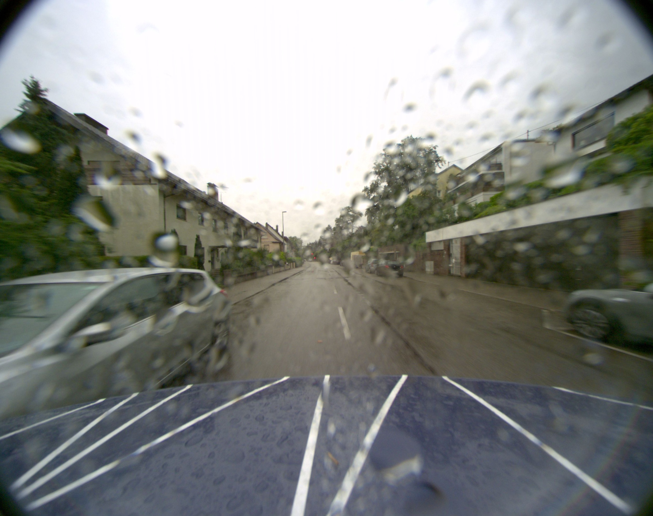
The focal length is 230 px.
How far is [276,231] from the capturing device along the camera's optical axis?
71.7 meters

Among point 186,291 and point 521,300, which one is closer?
point 186,291

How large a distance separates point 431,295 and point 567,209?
18.7ft

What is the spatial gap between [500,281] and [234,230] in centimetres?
2248

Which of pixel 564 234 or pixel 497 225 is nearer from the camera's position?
pixel 564 234

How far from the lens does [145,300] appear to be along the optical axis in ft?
8.55

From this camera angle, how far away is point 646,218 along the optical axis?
6507 millimetres

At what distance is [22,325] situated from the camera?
2.49 metres

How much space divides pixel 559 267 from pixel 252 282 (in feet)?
54.4

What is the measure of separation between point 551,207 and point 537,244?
5.21 feet

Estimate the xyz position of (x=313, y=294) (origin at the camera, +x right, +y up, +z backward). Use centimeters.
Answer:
(-69, -161, -1099)

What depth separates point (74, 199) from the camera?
897cm

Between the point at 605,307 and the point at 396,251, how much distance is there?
83.7 feet

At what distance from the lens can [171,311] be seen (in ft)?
9.97

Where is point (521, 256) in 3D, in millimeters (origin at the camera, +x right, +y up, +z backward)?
(9010, 213, -10693)

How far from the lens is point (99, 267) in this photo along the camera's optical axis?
6515mm

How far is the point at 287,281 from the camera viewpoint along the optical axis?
18794mm

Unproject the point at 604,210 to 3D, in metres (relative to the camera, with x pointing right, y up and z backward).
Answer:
(8.86, 1.60, -7.33)

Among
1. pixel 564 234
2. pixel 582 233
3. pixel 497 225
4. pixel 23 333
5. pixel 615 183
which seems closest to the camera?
pixel 23 333

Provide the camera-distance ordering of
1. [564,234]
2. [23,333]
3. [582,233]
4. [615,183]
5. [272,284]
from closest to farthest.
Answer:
[23,333] < [615,183] < [582,233] < [564,234] < [272,284]

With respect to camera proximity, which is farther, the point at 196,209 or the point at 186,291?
the point at 196,209

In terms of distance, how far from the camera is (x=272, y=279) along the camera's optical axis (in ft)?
63.4

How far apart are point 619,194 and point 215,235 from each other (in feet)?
80.3
